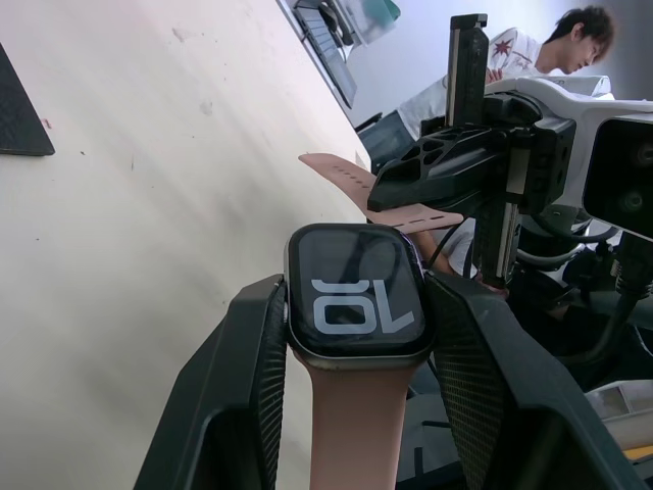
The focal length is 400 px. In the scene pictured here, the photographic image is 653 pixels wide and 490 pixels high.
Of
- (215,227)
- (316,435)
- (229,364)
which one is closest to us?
(229,364)

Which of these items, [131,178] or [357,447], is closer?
[357,447]

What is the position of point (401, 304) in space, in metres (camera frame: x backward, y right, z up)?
(-0.094, 0.018, -0.014)

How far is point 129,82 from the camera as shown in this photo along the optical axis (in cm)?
20.5

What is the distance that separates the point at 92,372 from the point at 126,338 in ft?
0.054

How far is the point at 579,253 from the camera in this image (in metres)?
0.304

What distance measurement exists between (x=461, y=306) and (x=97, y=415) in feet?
0.368

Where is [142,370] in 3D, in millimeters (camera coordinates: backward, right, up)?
(-140, -63, -43)

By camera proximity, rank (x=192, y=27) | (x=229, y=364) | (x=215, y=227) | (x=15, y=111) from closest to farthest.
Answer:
(x=229, y=364) → (x=15, y=111) → (x=215, y=227) → (x=192, y=27)

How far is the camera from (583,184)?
0.546ft

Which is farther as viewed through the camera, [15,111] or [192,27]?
[192,27]

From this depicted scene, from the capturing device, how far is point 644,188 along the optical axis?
14.8 cm

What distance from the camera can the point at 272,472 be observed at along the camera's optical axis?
7.0cm

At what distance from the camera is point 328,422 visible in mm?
93

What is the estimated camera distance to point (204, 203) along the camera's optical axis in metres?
0.210

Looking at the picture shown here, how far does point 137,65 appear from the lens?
8.55 inches

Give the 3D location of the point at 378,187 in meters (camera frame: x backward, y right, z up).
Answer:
(-0.147, 0.020, 0.021)

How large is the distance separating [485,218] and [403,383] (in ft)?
0.384

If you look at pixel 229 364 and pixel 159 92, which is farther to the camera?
pixel 159 92

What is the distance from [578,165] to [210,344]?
0.546ft

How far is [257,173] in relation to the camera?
277 millimetres

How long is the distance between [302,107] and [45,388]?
37.5cm

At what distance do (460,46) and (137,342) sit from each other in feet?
0.572
